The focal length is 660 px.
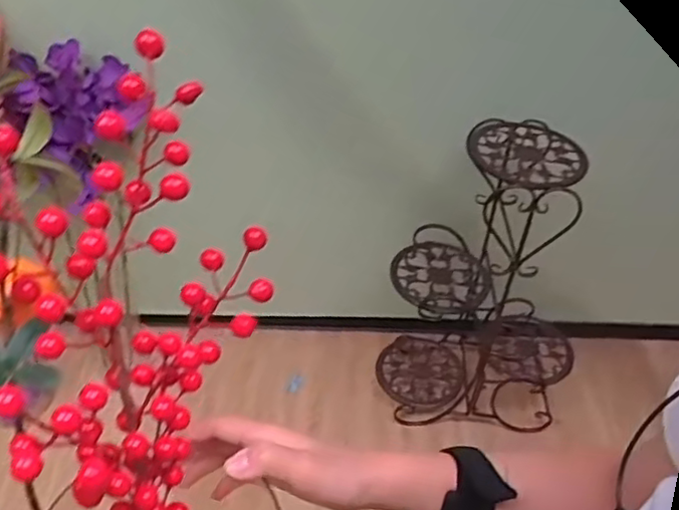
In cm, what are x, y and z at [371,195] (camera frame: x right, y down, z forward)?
(7.0, -13.2, 145.6)

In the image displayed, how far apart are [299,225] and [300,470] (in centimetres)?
113.3

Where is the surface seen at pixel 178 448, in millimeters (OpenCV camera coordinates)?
(-102, 122, 417)

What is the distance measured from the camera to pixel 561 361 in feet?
5.135

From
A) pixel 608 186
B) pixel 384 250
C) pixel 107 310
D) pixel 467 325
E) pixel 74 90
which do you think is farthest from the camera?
pixel 467 325

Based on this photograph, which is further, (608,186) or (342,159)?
(342,159)

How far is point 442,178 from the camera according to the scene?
1.413 metres

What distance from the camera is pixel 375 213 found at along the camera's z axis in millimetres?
1501

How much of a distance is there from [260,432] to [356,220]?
1.098 meters

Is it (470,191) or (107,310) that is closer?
(107,310)

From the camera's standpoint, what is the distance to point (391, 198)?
146.4 centimetres

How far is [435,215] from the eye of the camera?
1.498m

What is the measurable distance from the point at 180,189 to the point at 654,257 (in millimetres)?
1161

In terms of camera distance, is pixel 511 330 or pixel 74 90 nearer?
pixel 74 90

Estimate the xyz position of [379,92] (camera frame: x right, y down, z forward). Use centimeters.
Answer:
(6.9, -28.4, 115.6)

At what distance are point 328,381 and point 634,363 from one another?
834 mm

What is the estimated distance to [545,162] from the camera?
4.087 feet

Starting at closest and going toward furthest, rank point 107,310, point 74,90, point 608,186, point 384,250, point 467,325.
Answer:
point 107,310 < point 608,186 < point 74,90 < point 384,250 < point 467,325

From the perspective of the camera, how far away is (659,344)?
175.1 centimetres

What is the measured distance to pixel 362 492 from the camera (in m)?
0.434

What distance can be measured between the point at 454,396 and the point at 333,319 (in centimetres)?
40.1

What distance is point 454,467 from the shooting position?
45.7 cm

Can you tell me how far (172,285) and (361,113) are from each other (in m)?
0.738
